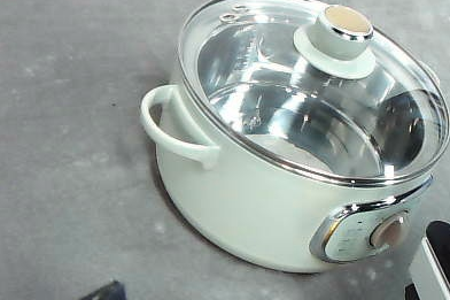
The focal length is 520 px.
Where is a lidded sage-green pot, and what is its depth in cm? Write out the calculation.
Position in the image: (271, 202)
Opposite edges: (173, 73), (419, 197)
Size in pixels = sqrt((419 - 173)^2 + (197 - 73)^2) = 275 px
True size ≈ 21.3 cm
Distance from the camera = focal length * true size / size in pixels = 520 * 21.3 / 275 = 40.3 cm
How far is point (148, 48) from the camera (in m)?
0.61
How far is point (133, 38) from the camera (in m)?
0.62
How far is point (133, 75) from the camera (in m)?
0.57
